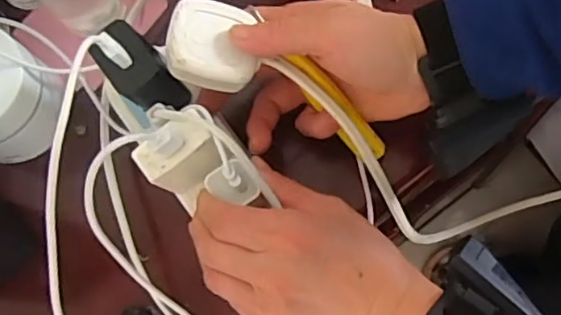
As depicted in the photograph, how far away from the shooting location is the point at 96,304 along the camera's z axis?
0.412 meters

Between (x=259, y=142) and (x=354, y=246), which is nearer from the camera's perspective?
(x=354, y=246)

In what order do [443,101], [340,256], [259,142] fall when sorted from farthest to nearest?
[259,142], [443,101], [340,256]

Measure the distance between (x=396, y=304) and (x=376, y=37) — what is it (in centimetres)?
15.0

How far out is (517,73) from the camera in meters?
0.317

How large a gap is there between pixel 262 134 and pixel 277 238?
0.096 metres

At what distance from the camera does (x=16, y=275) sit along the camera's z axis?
413mm

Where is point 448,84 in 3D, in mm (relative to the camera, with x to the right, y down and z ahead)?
(99, -42, 332)

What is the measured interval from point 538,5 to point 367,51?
9.4 centimetres

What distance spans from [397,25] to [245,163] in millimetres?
117

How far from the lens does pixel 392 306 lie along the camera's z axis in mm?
313

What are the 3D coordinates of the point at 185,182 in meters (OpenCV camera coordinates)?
(-0.059, 0.017, 0.378)

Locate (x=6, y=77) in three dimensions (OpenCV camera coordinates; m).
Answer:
(-0.167, -0.047, 0.386)

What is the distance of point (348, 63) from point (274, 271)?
0.124 m

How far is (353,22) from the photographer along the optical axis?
328mm

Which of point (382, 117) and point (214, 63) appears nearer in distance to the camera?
point (214, 63)

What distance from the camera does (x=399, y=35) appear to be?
32.7 centimetres

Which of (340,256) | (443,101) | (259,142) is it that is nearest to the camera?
(340,256)

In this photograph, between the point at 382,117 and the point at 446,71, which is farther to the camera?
the point at 382,117

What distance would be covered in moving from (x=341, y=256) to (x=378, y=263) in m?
0.028

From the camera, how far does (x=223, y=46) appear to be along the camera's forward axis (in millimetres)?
346

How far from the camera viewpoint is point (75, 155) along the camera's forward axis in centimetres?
43.8

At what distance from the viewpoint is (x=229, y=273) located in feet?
1.059
